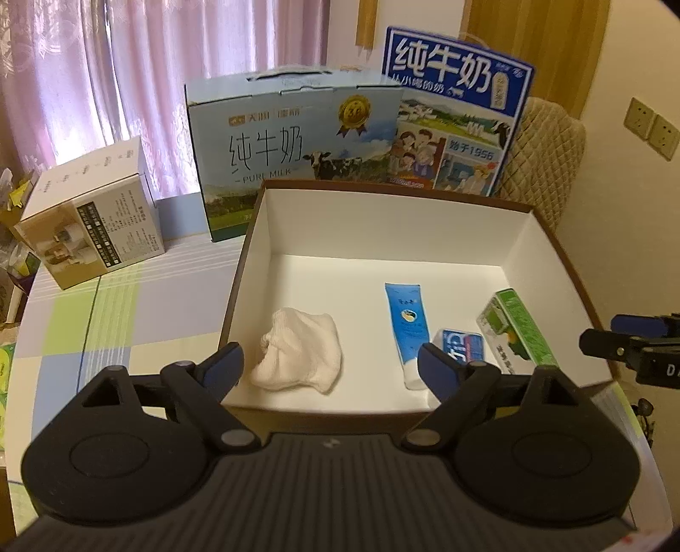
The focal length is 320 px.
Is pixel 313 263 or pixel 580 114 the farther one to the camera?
pixel 580 114

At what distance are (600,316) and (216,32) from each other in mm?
1654

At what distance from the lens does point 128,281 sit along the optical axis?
1.194 ft

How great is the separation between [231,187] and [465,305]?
1.082 ft

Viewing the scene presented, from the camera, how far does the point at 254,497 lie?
0.043m

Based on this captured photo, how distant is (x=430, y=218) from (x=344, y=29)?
0.883 m

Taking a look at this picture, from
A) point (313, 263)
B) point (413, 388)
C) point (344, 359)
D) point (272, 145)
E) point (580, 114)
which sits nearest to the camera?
point (413, 388)

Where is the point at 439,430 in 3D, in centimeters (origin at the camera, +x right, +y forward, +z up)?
(2.4, 6.2, -3.6)

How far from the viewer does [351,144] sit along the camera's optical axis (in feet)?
1.315

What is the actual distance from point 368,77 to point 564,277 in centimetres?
35.1

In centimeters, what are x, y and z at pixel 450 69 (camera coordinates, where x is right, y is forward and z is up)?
(17.2, 36.6, 28.9)

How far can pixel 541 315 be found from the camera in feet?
1.060

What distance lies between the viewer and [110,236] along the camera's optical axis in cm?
33.3

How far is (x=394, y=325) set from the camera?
0.339 meters

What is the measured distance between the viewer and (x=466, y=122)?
0.417m

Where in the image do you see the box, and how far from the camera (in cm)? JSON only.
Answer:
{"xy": [549, 240], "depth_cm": 31.2}

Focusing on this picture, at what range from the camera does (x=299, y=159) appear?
38.5 centimetres
